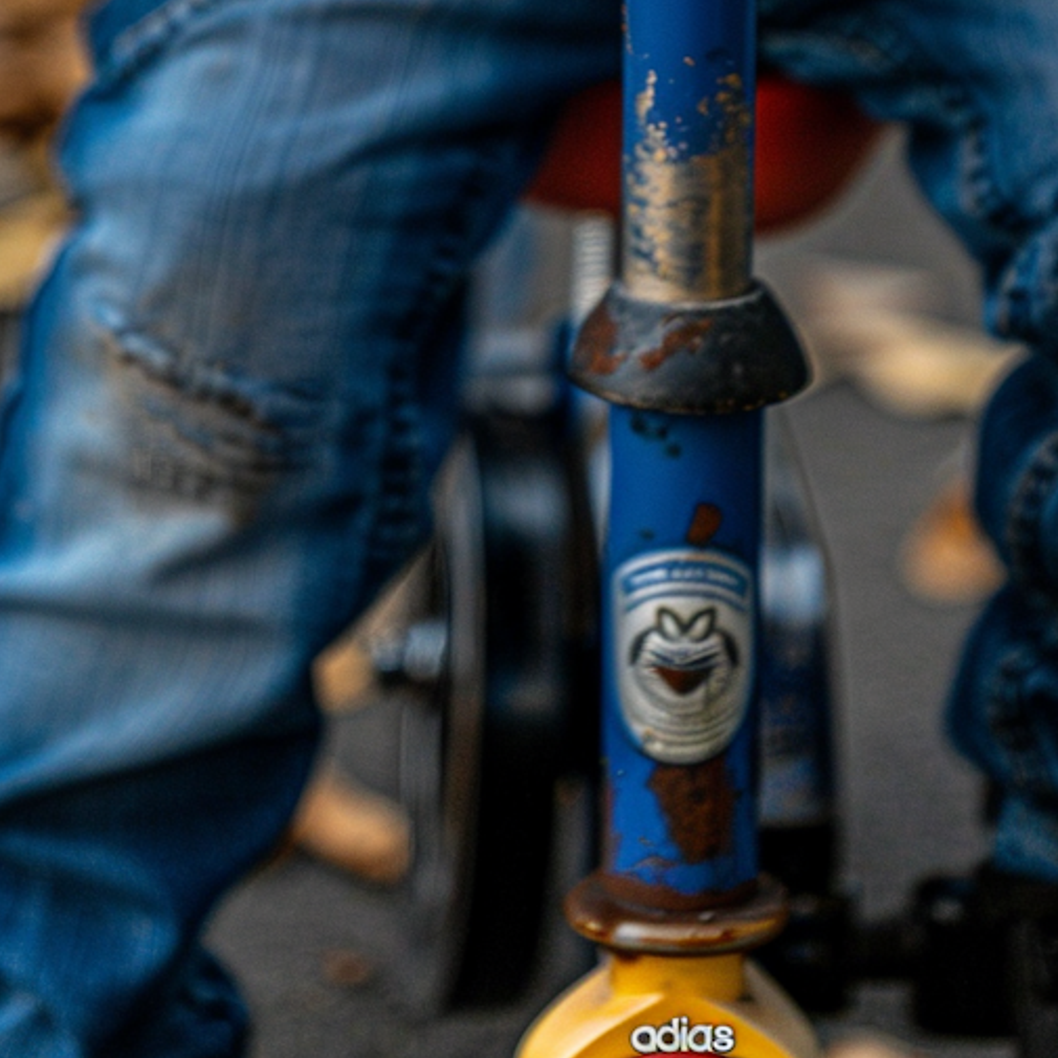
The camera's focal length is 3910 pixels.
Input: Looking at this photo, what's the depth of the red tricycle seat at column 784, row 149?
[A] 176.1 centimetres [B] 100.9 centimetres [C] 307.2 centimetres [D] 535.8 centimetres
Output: B
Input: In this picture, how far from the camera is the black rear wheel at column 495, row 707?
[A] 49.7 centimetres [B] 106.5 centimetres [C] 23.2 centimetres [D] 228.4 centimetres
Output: B
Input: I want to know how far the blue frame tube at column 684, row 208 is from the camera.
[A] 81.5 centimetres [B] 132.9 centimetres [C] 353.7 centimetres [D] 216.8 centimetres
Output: A
